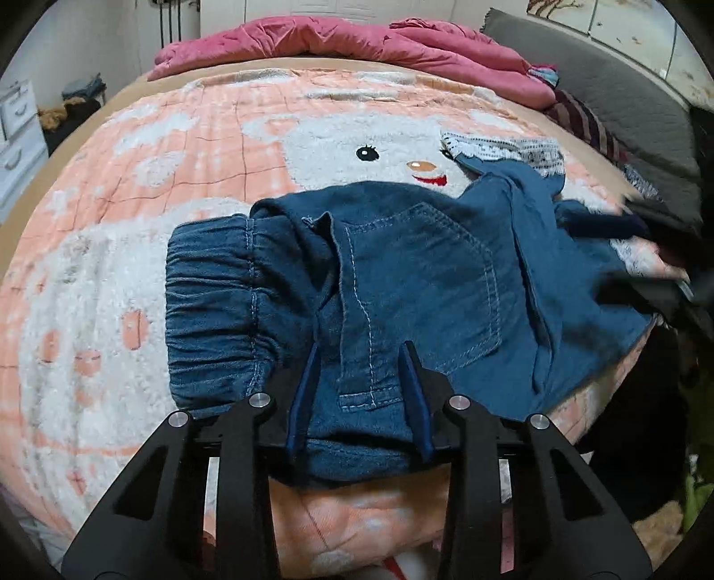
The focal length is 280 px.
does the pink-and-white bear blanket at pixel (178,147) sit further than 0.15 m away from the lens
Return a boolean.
true
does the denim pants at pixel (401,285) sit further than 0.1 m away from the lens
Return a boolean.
true
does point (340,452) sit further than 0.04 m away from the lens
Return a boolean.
true
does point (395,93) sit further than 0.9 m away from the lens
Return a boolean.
false
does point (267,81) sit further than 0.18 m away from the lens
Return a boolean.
true
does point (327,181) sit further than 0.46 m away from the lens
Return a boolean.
false
